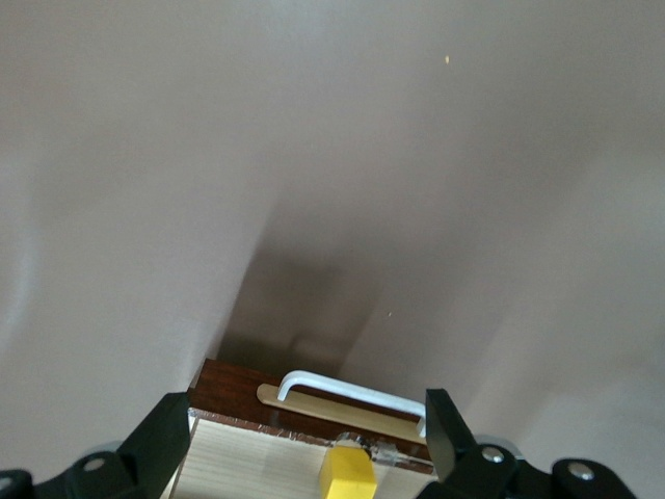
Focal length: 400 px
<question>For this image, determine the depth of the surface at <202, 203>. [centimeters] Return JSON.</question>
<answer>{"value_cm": 46.6}</answer>
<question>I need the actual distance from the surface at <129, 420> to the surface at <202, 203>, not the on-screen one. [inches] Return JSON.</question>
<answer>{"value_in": 13.7}</answer>
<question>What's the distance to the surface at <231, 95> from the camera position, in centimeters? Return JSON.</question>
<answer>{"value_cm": 42.6}</answer>
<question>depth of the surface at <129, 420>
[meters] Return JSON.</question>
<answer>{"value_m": 0.573}</answer>
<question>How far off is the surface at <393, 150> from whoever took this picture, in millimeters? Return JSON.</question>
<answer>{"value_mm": 460}</answer>
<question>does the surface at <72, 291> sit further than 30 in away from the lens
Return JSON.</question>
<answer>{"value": false}</answer>
